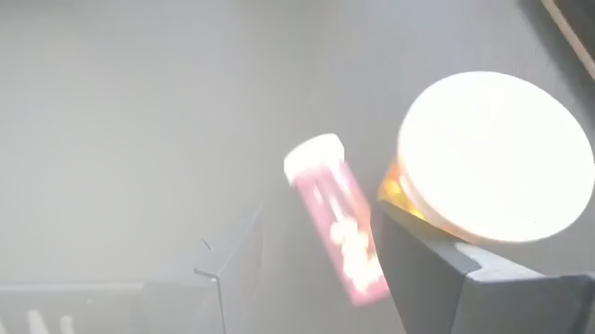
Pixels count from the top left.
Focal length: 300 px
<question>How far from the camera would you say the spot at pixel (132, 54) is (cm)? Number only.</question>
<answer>18.9</answer>
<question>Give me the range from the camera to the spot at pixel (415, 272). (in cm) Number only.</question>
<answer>7.6</answer>
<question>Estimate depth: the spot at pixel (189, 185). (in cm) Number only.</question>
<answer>15.4</answer>
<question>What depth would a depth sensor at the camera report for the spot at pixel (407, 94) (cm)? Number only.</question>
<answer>16.4</answer>
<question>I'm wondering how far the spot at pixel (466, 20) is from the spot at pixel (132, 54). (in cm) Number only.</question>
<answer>20.6</answer>
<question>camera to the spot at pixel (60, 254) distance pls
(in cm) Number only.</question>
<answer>14.5</answer>
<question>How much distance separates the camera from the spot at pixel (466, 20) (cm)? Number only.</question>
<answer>17.8</answer>
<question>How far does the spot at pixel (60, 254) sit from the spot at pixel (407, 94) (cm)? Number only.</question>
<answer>19.4</answer>
